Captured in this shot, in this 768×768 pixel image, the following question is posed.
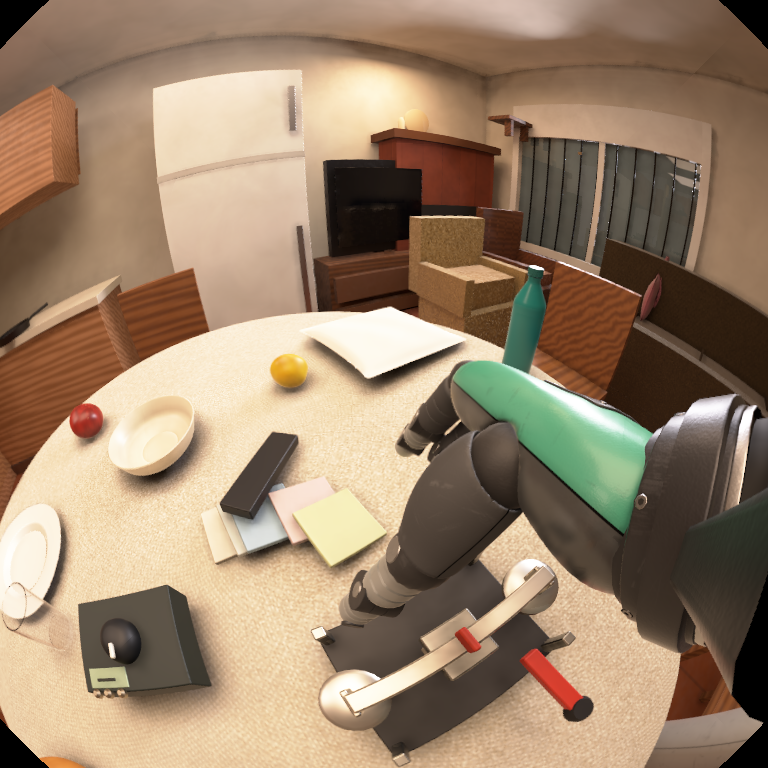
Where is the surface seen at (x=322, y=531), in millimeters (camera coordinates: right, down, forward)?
(-77, 184, 348)

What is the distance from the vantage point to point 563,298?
112.1cm

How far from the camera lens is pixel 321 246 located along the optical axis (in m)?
2.510

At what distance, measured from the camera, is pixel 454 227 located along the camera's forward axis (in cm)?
189.3

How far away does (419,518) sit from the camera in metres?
0.101

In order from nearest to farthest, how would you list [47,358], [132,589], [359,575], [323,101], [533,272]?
[359,575] → [132,589] → [533,272] → [47,358] → [323,101]

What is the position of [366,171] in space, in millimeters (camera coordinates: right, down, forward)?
(-136, -1648, 1985)

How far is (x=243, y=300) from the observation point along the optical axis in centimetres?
170.6

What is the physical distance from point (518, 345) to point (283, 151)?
167.8cm

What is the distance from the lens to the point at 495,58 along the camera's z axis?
63.03 inches

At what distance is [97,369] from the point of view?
1280 millimetres

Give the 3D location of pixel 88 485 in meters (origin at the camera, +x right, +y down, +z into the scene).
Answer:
(-0.585, 0.201, 0.382)

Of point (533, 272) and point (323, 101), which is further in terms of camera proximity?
point (323, 101)

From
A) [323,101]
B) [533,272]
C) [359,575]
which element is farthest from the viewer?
[323,101]

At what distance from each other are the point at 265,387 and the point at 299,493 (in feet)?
1.016

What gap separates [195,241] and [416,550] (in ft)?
6.113

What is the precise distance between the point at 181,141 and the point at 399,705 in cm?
209.1

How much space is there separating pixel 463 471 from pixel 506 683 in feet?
0.969

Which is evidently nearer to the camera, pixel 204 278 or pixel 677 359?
pixel 677 359

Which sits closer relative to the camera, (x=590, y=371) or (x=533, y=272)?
(x=533, y=272)

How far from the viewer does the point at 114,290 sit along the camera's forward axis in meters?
1.399

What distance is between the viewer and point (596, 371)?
1080mm

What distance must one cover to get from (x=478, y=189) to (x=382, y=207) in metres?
1.145
